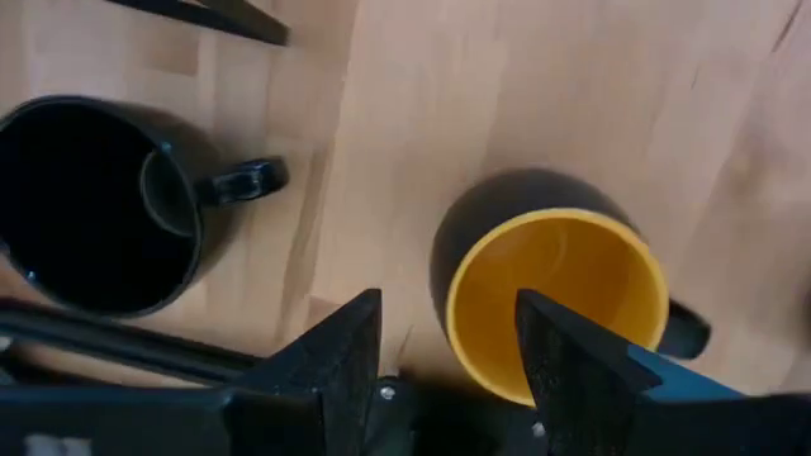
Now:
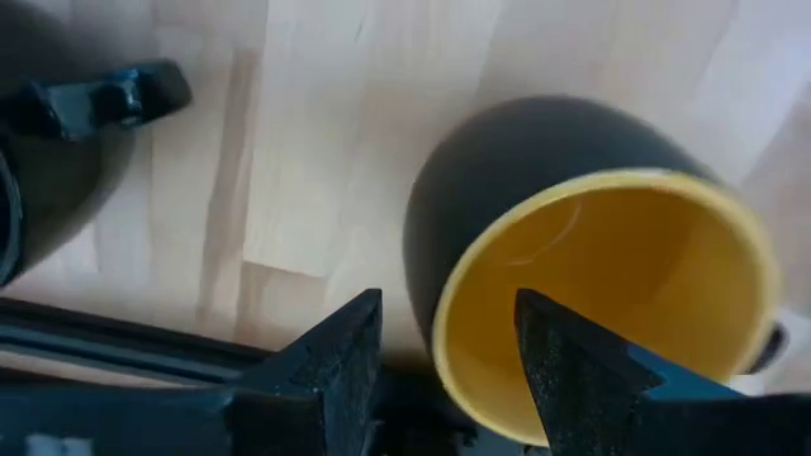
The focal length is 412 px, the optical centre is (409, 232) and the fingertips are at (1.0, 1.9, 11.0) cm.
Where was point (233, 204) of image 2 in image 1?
[306, 256]
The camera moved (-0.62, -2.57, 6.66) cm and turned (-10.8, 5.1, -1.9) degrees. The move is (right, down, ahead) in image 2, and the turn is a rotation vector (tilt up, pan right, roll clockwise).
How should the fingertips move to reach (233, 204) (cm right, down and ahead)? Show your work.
Match in image 1: (306, 256)
Lens distortion: small
With the camera's turn undone = (306, 256) rotated by (10.8, -5.1, 1.9) degrees = (266, 173)
Parallax in x = 266 - 233 = 33 px
Pixels from centre = 266 - 409 = -143 px
Depth = (focal length * move right - pixels from centre * move ahead) / parallax = (412 * (-0.62) - (-143) * 6.66) / 33 = (-255.44 - (-952.38)) / 33 = 696.94 / 33 = 21.1 cm
Right of the camera = (x - centre x) * depth / focal length = (233 - 409) * 21.1 / 412 = -9.0 cm
Down from the camera = (y - centre y) * depth / focal length = (204 - 232) * 21.1 / 412 = -1.4 cm
Offset = (right, down, depth) - fingertips = (-9.0, -1.4, 21.1) - (1.0, 1.9, 11.0) = (-10.0, -3.3, 10.1) cm
Between the fingers? no
